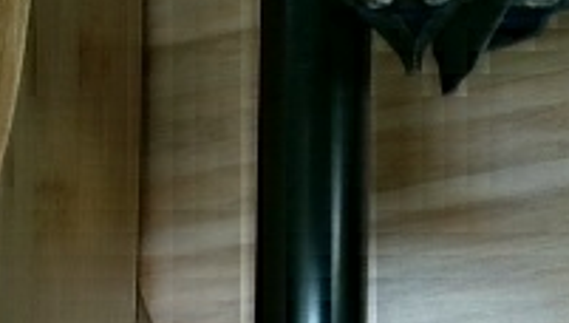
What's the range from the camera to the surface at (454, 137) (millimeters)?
237 mm
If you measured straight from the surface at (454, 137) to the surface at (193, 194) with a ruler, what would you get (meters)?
0.072 m
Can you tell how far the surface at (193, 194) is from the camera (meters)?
0.236 m
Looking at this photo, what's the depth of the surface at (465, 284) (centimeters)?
23.2 cm
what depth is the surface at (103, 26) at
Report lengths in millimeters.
209 mm
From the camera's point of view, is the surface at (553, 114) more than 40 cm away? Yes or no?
no
